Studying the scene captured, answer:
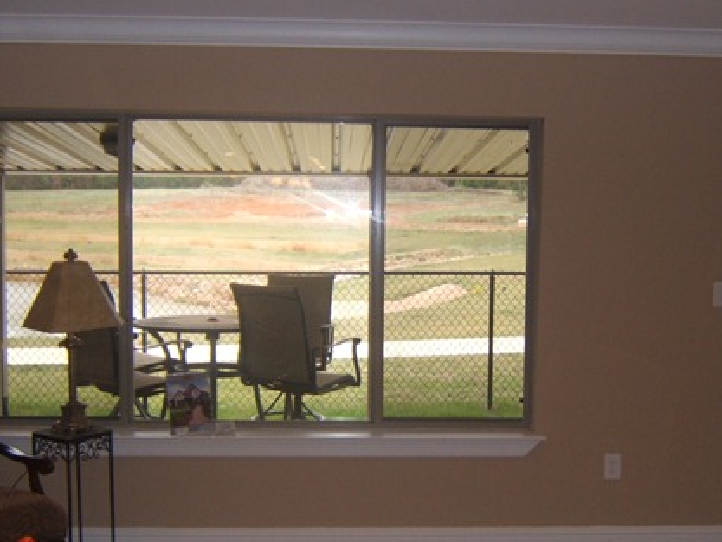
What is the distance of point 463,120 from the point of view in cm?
374

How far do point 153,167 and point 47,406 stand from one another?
1.29m

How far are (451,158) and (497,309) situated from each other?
2.57 ft

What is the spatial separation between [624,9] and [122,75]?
225 centimetres

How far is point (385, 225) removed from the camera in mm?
3767

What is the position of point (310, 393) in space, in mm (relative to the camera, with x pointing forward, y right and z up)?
(3776, -245, -609)

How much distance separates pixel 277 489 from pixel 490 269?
1.49m

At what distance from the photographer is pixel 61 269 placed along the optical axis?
336cm

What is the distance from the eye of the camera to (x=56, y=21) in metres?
3.55

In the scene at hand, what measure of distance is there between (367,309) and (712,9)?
6.61 feet

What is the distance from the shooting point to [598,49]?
3.56 meters

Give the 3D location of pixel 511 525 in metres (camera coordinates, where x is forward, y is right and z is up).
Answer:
(3.63, 0.73, -1.23)

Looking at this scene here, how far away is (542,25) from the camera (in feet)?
11.4

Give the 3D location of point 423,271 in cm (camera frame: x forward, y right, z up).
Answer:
(381, 31, 0)

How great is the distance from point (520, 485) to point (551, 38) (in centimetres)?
211

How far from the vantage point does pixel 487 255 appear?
3794mm

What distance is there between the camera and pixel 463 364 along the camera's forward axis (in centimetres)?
387

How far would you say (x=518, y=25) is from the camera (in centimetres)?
350
